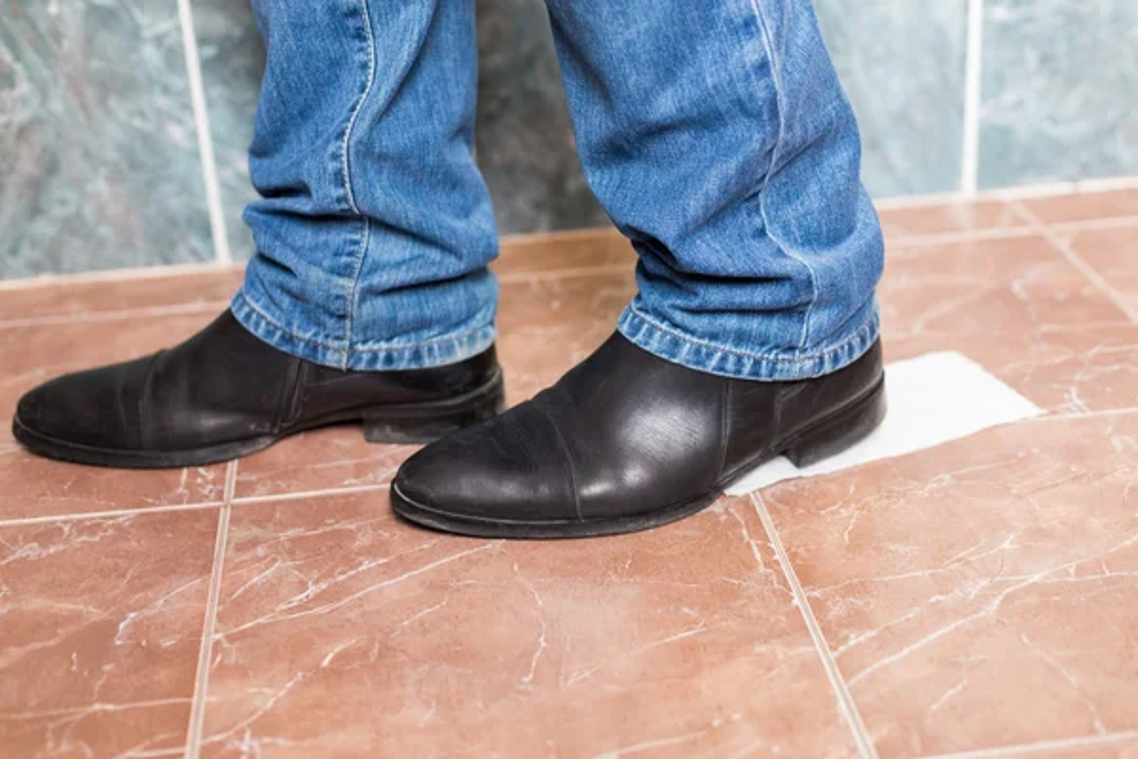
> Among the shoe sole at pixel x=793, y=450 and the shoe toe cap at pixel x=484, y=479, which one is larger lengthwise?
the shoe sole
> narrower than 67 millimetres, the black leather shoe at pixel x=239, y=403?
nope
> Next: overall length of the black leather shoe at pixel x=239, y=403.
302 millimetres
